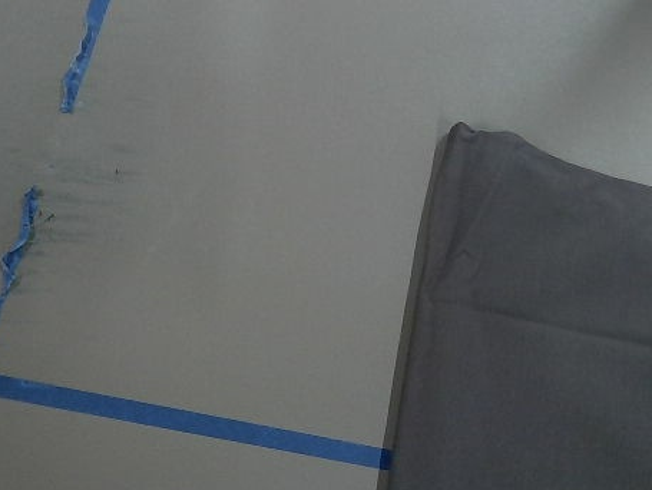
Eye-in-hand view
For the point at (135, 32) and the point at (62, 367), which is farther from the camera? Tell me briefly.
It's the point at (135, 32).
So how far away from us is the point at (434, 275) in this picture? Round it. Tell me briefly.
37 cm, roughly.
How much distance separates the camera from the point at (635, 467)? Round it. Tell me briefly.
I'd estimate 35 cm.
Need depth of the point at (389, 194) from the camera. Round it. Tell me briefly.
Estimated at 38 cm.
